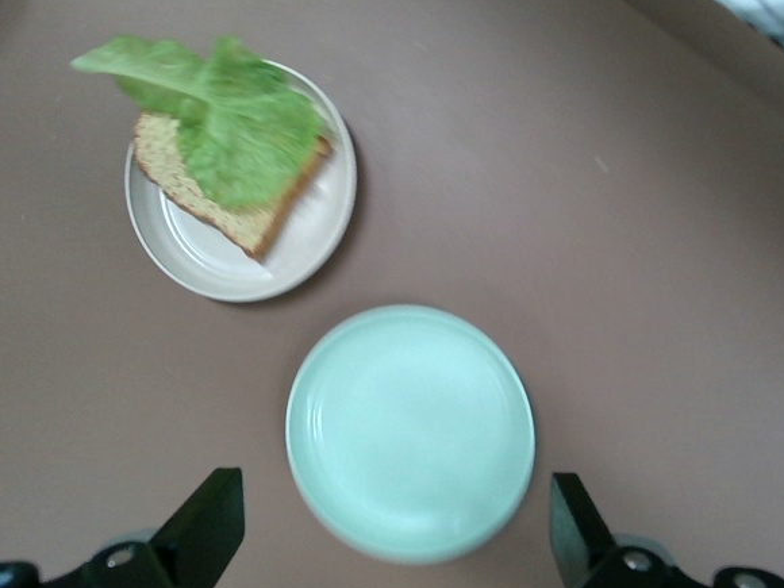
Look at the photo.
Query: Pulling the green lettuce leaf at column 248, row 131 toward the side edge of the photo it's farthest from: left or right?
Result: Right
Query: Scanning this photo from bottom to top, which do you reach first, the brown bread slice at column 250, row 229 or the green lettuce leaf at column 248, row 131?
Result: The brown bread slice
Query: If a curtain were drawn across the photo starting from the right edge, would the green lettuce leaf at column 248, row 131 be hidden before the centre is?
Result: No
